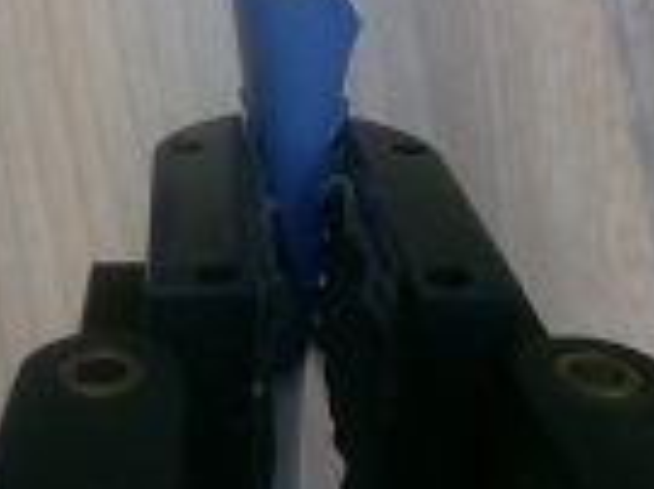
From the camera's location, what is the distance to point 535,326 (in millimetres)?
81

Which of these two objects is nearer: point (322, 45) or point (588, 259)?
point (322, 45)

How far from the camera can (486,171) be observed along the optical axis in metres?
0.18

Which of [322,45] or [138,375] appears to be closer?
[138,375]

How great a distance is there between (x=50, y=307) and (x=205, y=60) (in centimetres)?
4.7

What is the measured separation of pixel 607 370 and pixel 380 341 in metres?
0.02

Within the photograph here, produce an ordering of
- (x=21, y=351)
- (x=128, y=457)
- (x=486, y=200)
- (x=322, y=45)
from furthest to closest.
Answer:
(x=486, y=200), (x=21, y=351), (x=322, y=45), (x=128, y=457)

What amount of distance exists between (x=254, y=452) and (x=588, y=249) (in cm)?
11.9

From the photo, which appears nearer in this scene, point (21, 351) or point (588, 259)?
point (21, 351)

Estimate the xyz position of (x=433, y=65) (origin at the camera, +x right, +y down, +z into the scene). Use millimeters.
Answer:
(18, -31, 183)

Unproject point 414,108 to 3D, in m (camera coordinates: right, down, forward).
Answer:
(0.014, -0.023, 0.181)

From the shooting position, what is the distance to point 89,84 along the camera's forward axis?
164 millimetres

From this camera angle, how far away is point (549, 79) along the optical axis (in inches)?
7.45

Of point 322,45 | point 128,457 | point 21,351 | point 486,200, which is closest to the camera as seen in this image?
point 128,457

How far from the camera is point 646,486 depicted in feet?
0.21

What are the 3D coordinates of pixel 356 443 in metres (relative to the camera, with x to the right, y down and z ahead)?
(0.002, 0.016, 0.088)

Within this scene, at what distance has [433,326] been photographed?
7.9 centimetres

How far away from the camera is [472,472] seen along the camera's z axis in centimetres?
8.3

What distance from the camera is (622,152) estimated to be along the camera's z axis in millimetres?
192

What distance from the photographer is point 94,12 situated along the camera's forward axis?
0.17 m
